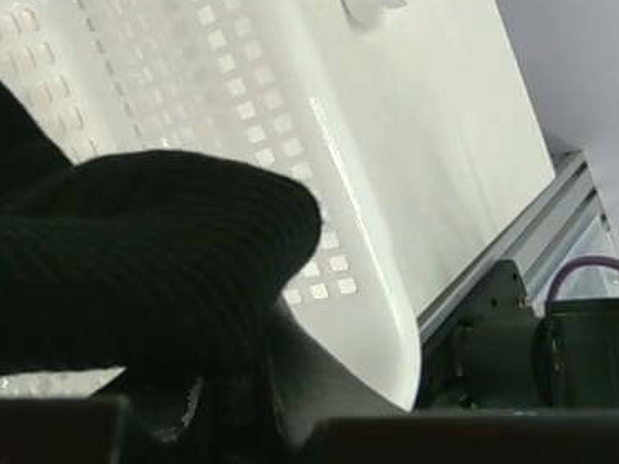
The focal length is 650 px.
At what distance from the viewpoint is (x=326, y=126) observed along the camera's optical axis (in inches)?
10.10

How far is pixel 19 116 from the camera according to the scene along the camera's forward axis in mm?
254

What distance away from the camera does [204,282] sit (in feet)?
0.34

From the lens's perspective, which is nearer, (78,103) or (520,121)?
(78,103)

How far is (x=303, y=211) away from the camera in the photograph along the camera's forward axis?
130 millimetres

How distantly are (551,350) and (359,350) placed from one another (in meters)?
0.17

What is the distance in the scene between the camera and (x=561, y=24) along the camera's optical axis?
63.0 centimetres

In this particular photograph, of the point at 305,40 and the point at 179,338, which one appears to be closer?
the point at 179,338

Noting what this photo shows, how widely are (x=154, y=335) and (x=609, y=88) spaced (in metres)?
0.64

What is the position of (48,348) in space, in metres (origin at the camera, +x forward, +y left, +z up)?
(0.097, 0.040, -0.018)

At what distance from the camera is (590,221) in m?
0.68

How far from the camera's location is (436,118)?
50.5 centimetres

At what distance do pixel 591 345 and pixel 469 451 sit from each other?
37.3cm

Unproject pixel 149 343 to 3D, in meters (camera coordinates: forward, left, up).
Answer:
(0.097, 0.024, -0.017)

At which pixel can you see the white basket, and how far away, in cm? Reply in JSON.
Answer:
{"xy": [202, 5], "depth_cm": 25.3}

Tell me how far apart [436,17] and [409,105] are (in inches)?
3.67

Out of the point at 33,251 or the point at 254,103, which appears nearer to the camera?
the point at 33,251

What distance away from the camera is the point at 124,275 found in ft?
0.33
